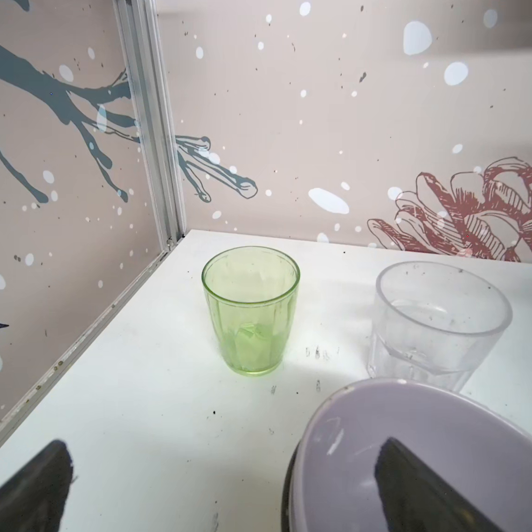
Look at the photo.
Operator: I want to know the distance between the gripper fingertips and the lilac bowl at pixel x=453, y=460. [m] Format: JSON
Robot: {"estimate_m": 0.118}
